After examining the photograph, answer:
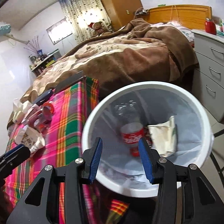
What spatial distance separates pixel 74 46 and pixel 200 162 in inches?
110.97

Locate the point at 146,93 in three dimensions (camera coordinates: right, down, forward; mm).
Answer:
(84, -46, 252)

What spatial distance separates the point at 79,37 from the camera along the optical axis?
6.341ft

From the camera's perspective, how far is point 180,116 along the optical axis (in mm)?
208

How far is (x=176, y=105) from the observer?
0.210 m

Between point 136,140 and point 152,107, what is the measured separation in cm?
9.7

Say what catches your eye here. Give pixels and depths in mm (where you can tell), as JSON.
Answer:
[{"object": "clear cola bottle", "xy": [132, 134]}, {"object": "crumpled cream wrapper", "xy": [165, 137], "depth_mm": 214}]

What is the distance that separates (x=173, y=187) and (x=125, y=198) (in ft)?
0.670

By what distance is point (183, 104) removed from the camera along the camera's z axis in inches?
7.51

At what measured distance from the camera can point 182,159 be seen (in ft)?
0.507

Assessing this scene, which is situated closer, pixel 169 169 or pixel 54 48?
pixel 169 169

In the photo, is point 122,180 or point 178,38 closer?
point 122,180

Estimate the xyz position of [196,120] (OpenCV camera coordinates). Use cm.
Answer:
(15.7, 1.5, 15.3)

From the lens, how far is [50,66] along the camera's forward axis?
1.413 m

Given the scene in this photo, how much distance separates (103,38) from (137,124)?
1468 millimetres

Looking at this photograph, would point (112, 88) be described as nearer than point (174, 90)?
No

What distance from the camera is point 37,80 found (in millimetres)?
950

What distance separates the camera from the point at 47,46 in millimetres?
1904
